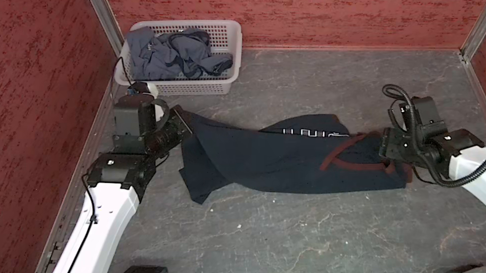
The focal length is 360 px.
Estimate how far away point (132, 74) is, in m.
1.080
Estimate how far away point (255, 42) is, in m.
1.260
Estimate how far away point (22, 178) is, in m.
0.799
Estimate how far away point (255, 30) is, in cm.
120.5
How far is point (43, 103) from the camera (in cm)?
86.6
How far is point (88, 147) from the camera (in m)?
1.046
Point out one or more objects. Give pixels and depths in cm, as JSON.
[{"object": "white plastic laundry basket", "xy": [225, 36], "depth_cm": 120.4}, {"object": "grey-blue tank top in basket", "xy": [152, 53], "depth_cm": 110.8}]
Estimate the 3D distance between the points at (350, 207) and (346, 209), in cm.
1.2
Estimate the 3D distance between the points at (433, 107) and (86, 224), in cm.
60.0
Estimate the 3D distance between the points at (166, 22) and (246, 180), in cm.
58.7
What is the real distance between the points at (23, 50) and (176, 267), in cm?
58.6
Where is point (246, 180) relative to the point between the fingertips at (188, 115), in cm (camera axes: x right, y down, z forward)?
11.9, 17.4, 11.1
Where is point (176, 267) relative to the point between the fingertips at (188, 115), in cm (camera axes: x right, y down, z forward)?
-2.6, 33.6, -0.3
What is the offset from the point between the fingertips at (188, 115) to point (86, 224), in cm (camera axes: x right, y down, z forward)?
-5.0, 11.4, -33.2
